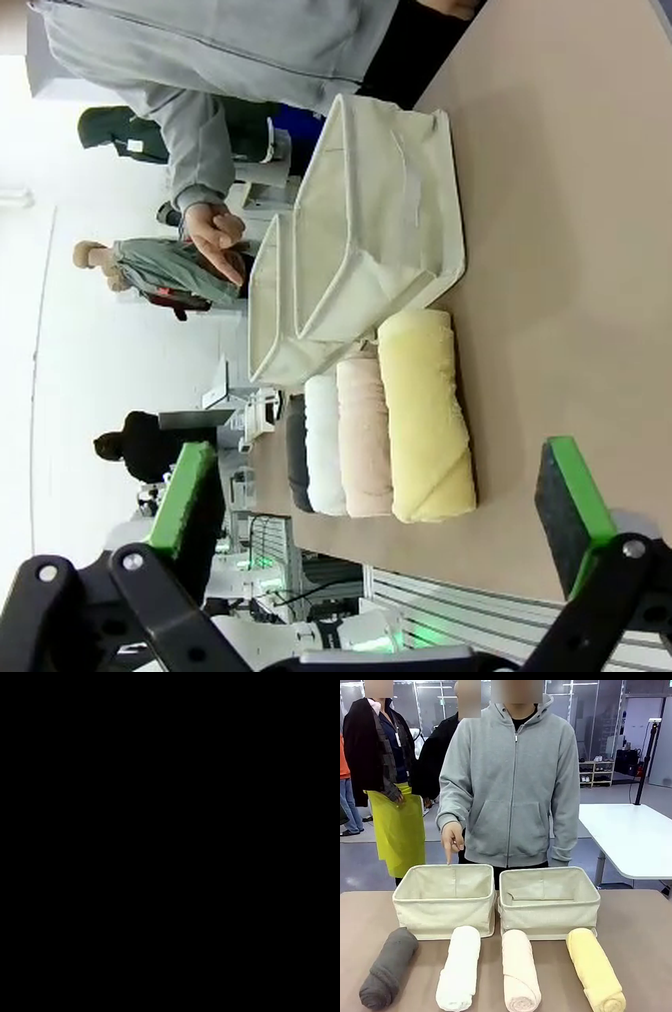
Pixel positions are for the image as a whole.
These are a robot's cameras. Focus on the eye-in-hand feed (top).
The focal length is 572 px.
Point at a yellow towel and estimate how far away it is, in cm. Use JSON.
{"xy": [429, 413], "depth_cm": 54.5}
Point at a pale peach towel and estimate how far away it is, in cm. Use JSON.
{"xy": [361, 438], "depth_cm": 69.7}
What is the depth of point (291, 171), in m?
2.621
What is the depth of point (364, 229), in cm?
55.4
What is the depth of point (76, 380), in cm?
449.5
